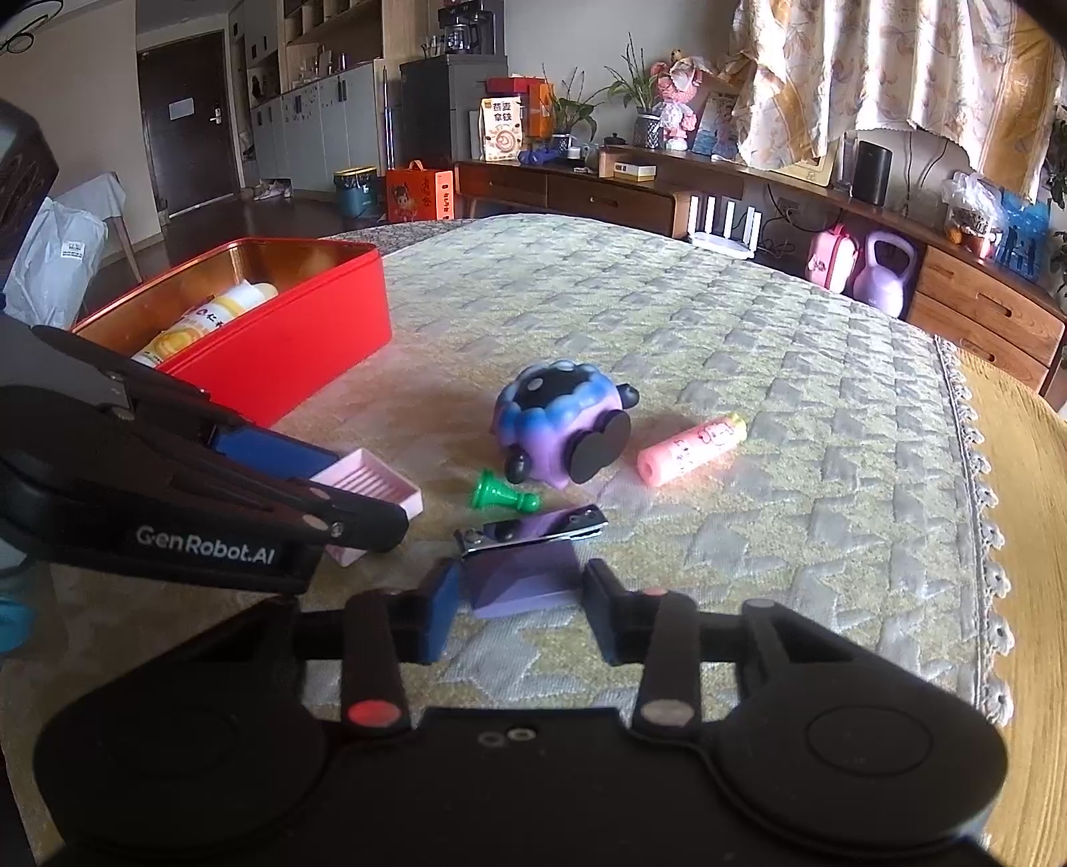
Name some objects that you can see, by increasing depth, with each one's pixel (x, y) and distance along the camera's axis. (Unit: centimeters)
- purple and blue toy: [559, 423], 17.6 cm
- silver nail clipper: [587, 521], 18.6 cm
- green plastic pawn: [489, 490], 19.1 cm
- pink tube: [658, 464], 20.2 cm
- red box: [329, 313], 25.6 cm
- purple kettlebell: [877, 286], 111.9 cm
- black speaker: [870, 181], 113.7 cm
- pink backpack: [833, 254], 119.1 cm
- orange bag: [540, 126], 194.7 cm
- orange bag: [415, 193], 216.4 cm

